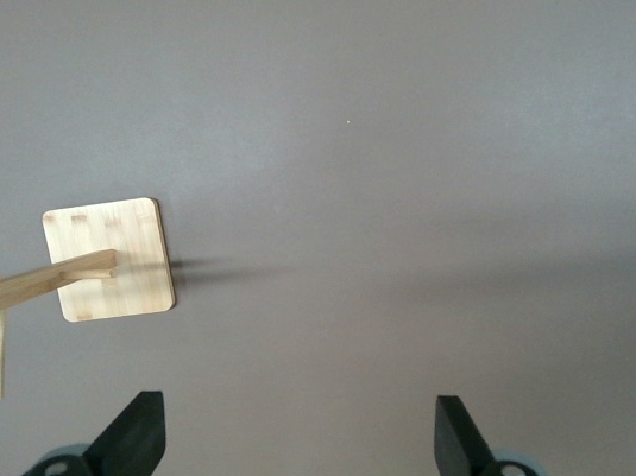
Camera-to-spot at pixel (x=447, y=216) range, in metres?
0.621 m

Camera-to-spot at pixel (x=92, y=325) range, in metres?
0.665 m

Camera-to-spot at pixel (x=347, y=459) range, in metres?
0.673 m

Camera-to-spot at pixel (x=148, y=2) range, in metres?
0.606 m

